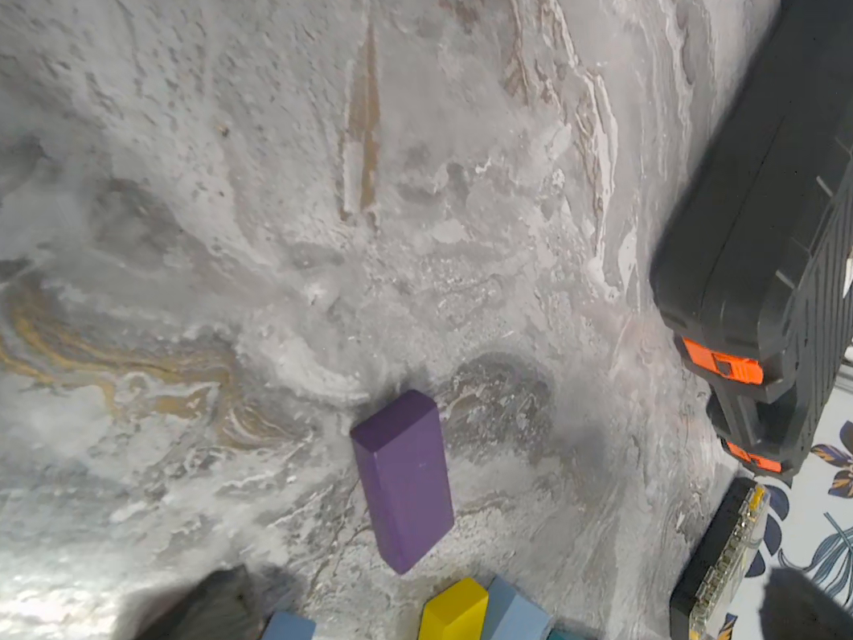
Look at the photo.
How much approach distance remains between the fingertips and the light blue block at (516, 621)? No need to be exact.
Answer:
Around 13 cm forward.
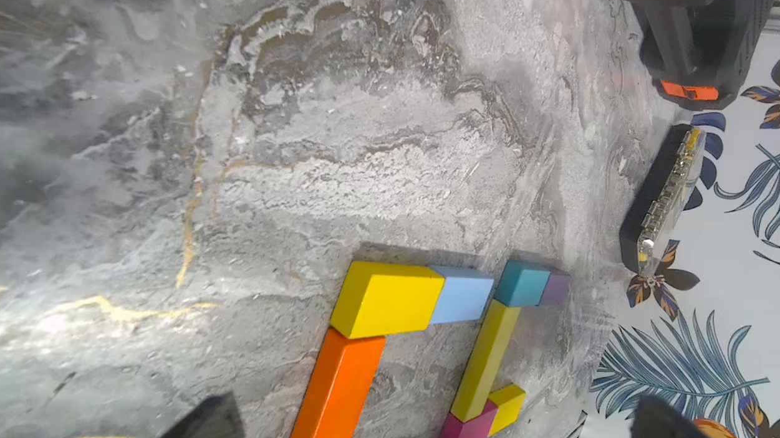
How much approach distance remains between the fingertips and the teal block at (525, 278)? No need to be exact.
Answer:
Around 19 cm forward.
